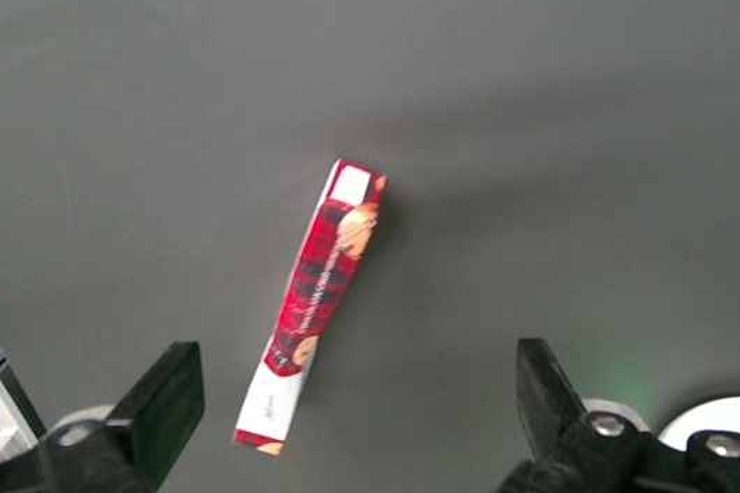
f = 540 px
Estimate the left/right move needed to align the gripper with the box at column 310, row 305.
A: left: 2.3 inches B: right: 2.3 inches
Answer: A
Along the approach axis only, how far from the fingertips to the box at column 310, row 305?
A: 3.9 inches B: 6.6 inches C: 11.1 inches D: 2.3 inches
Answer: C
